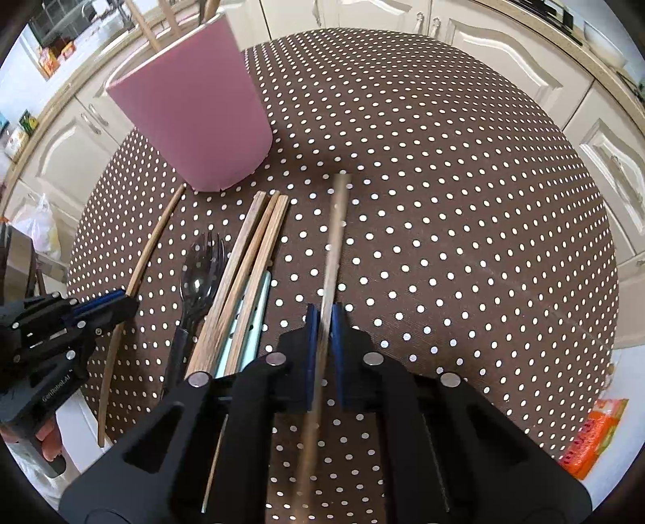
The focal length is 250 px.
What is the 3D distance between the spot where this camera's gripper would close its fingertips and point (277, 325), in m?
0.026

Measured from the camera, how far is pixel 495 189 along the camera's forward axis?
0.136 meters

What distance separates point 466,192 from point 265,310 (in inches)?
5.58

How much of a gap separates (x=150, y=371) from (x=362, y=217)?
0.560ft

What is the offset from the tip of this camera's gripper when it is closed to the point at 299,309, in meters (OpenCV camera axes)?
(-0.014, -0.005, -0.003)

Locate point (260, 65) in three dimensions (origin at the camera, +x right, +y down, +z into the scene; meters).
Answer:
(-0.071, -0.206, 0.218)

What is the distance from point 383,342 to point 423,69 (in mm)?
248

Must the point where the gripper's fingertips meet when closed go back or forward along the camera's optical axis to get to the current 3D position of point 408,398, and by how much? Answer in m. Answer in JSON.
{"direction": "back", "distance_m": 0.072}

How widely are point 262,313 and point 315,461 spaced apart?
0.291 ft

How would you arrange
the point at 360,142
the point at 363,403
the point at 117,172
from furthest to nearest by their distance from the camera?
1. the point at 117,172
2. the point at 360,142
3. the point at 363,403

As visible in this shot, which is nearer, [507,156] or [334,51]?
[507,156]

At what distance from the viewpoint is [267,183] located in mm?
156

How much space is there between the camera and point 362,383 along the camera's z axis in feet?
0.228

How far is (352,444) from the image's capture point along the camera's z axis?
0.098m

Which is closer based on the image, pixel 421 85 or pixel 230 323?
pixel 230 323

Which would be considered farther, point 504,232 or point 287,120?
point 287,120

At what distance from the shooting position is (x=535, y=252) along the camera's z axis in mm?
118

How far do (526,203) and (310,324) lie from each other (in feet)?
0.539

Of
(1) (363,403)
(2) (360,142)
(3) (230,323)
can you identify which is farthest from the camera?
(2) (360,142)

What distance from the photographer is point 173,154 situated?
12.2 cm

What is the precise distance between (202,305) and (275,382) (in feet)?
0.268

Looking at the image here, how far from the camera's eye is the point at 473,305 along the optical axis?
115 mm

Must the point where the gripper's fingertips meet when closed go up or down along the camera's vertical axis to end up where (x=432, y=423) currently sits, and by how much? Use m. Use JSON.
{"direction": "down", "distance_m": 0.018}

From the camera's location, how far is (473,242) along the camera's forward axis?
4.99 inches

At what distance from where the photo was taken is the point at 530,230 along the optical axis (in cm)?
12.3

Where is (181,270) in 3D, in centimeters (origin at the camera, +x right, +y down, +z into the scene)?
(-9.2, 1.4, 14.3)

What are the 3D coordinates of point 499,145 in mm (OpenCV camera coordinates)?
(139, -82, 147)
